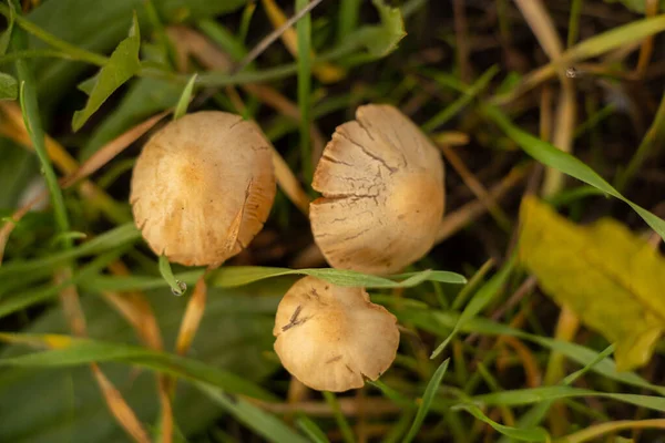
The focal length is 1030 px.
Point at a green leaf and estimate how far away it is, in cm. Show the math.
Position in the image: (328, 275)
Opposite edges: (213, 275), (463, 279)
Apparent size = √((463 − 213)² + (279 − 275)²) = 250 px
Physical size ≈ 5.4 cm
Distance from the camera = focal length × physical size ÷ apparent size = 1030 × 5.4 ÷ 250 = 22.2 cm
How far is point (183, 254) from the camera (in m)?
0.217
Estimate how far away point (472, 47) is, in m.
0.288
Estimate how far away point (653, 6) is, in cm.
24.1
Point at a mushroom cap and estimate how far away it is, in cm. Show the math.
Position in the image: (378, 193)
Opposite edges: (367, 270), (389, 106)
Apparent size = √((389 − 367)² + (270 − 106)²) = 165 px
Physical size ≈ 3.4 cm
Distance from the camera = focal length × physical size ÷ apparent size = 1030 × 3.4 ÷ 165 = 21.2 cm
